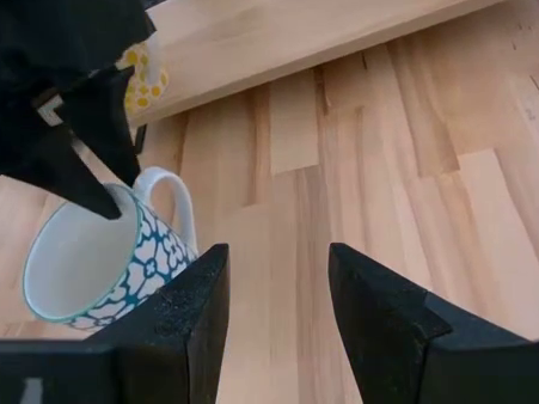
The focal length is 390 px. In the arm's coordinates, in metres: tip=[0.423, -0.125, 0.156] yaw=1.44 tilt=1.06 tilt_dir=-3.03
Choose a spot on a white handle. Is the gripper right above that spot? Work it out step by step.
White handle: pixel (155, 175)
Where the gripper would land: (369, 371)
Offset right in the image: about -0.100 m
Offset up in the image: about 0.107 m
Image right, in the arm's axes = (cos(yaw), sin(yaw)) = (cos(1.44), sin(1.44)) = (0.130, 0.991)
Image up, in the arm's axes = (-sin(yaw), cos(yaw)) = (-0.991, 0.130)
Move = offset right * image right + offset up * image up = -0.100 * (0.130, 0.991) + 0.107 * (-0.991, 0.130) = (-0.119, -0.085) m
New position = tip + move = (0.423, -0.125) + (-0.119, -0.085) = (0.304, -0.210) m
Length of the move = sqrt((-0.119)^2 + (-0.085)^2) = 0.146 m
Lined up (within 0.02 m)? 0.146 >= 0.02, so no
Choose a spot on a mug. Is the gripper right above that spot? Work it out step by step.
Mug: pixel (102, 261)
Where the gripper would land: (369, 371)
Offset right in the image: about -0.139 m
Offset up in the image: about 0.059 m
Image right, in the arm's axes = (cos(yaw), sin(yaw)) = (cos(1.44), sin(1.44)) = (0.130, 0.991)
Image up, in the arm's axes = (-sin(yaw), cos(yaw)) = (-0.991, 0.130)
Move = offset right * image right + offset up * image up = -0.139 * (0.130, 0.991) + 0.059 * (-0.991, 0.130) = (-0.077, -0.130) m
New position = tip + move = (0.423, -0.125) + (-0.077, -0.130) = (0.346, -0.255) m
Length of the move = sqrt((-0.077)^2 + (-0.130)^2) = 0.151 m
Lined up (within 0.02 m)? 0.151 >= 0.02, so no
